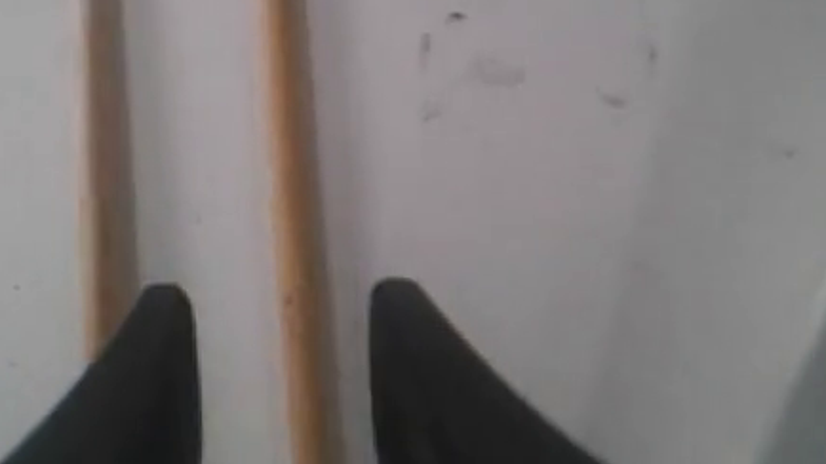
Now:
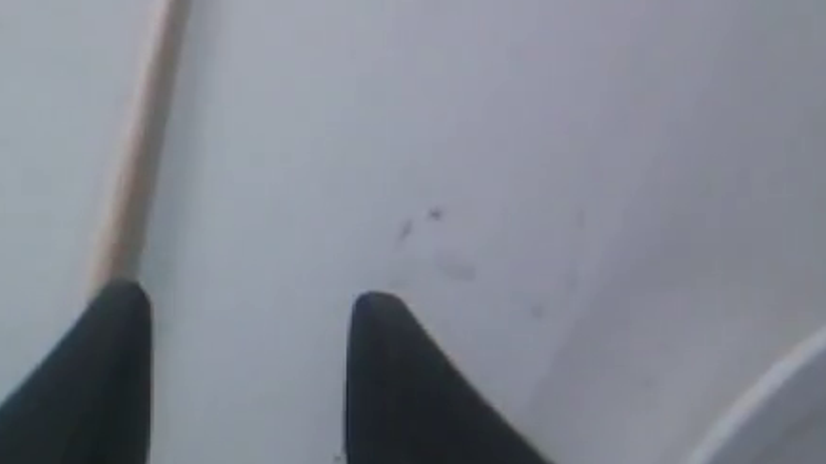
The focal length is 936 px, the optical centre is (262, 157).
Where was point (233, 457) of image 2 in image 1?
[245, 308]
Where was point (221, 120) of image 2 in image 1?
out of view
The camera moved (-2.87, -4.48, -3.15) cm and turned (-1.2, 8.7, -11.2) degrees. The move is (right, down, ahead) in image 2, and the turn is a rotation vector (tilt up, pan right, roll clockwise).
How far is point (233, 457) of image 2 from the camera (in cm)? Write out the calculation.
Same point in image 1: (245, 308)
Lens distortion: small
Without the rotation = (245, 308) rotated by (1.2, -8.7, 11.2) degrees = (75, 270)
Shift in y = 270 - 457 = -187 px
Pixels from centre = 270 - 157 = 113 px
Depth = (focal length * move down - pixels from centre * move ahead) / shift = (936 * (-4.48) - 113 * (-3.15)) / (-187) = (-4193.28 - (-355.95)) / (-187) = -3837.33 / (-187) = 20.5 cm
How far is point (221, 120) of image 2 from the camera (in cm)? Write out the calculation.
Same point in image 1: out of view, so can't triangulate
Depth ~ 21.4 cm
